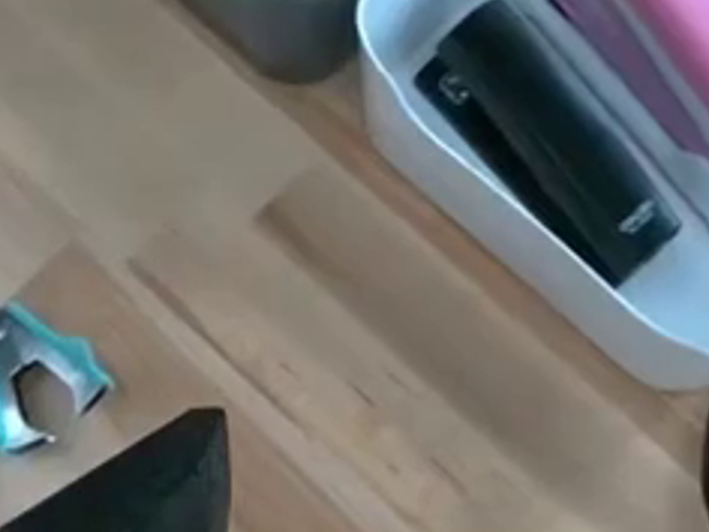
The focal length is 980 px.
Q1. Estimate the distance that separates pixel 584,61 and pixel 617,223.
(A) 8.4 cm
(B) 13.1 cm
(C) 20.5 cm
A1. A

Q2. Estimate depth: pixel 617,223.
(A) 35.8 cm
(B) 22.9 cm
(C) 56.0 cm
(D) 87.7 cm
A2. A

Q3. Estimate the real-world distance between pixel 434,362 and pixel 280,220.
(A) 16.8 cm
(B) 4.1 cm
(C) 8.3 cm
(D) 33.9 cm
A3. C

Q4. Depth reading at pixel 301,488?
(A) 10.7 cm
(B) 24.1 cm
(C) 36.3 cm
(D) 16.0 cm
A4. C

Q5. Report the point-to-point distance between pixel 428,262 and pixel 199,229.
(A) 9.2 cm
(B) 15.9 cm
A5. A

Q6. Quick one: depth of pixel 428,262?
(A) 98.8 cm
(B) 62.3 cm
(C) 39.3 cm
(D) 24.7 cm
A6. C

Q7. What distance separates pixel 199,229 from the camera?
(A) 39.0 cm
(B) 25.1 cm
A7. A

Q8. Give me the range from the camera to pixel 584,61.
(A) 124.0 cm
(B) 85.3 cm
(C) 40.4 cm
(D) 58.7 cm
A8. C

